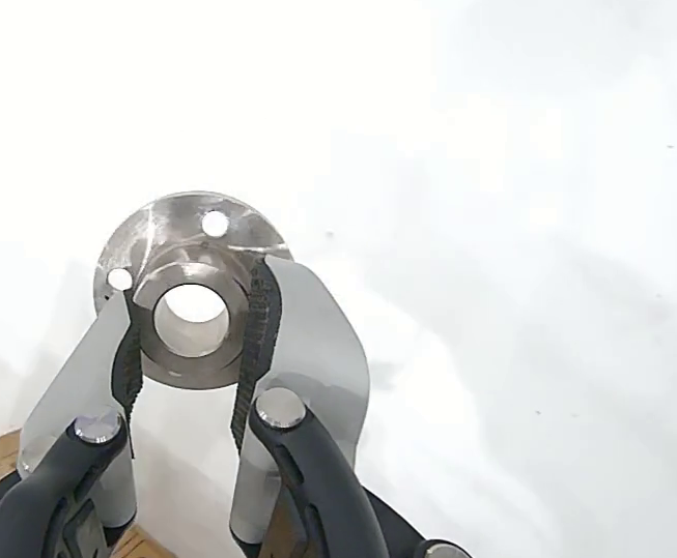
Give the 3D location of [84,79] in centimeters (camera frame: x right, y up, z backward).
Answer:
(-16.5, 13.2, -29.5)

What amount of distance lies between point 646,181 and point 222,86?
0.20 meters

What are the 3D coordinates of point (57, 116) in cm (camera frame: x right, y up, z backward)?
(-19.1, 11.2, -30.3)

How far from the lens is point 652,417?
0.23 m

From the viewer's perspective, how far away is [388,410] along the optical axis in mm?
265

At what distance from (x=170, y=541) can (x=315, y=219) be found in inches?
9.53

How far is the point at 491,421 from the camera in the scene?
9.86 inches

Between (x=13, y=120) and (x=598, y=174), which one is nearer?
(x=598, y=174)

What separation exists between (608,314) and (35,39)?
0.37 metres

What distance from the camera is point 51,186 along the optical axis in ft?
1.02

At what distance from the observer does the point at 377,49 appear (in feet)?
0.81

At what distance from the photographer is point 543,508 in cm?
24.9

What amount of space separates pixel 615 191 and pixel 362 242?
10.7 cm

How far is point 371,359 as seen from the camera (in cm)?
26.4

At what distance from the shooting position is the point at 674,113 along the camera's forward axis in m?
0.22

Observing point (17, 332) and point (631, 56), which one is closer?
point (631, 56)

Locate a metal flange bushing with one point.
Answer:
(190, 276)

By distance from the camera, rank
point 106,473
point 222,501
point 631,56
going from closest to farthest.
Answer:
point 106,473, point 631,56, point 222,501
